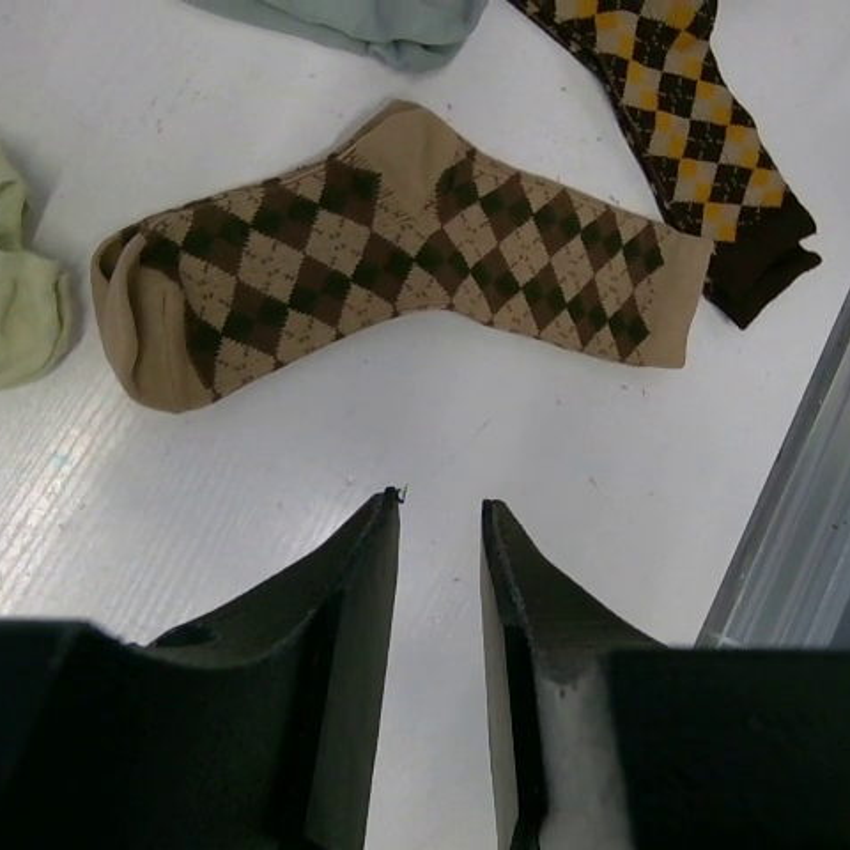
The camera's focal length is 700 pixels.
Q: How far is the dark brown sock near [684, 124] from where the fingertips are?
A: 32.2 centimeters
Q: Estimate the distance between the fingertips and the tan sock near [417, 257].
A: 20.0 centimeters
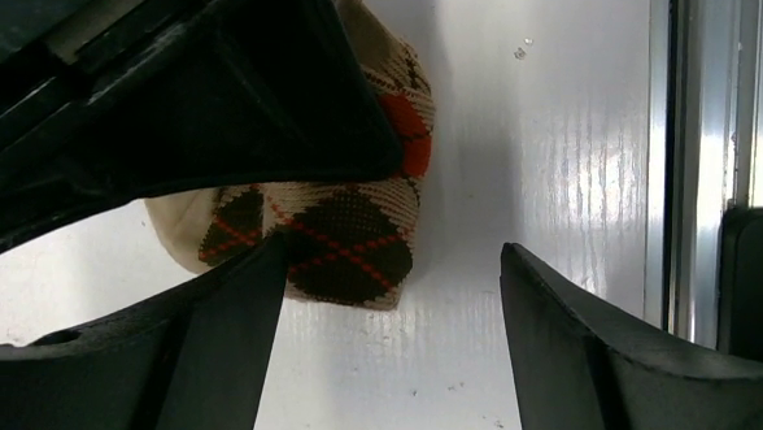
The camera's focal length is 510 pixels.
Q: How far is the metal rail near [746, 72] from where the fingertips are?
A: 13.6 centimeters
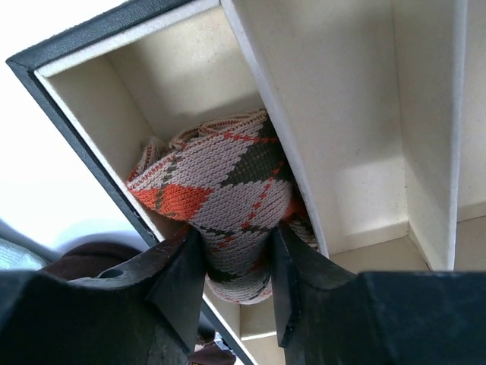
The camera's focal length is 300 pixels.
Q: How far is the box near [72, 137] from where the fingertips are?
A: 8.1 centimeters
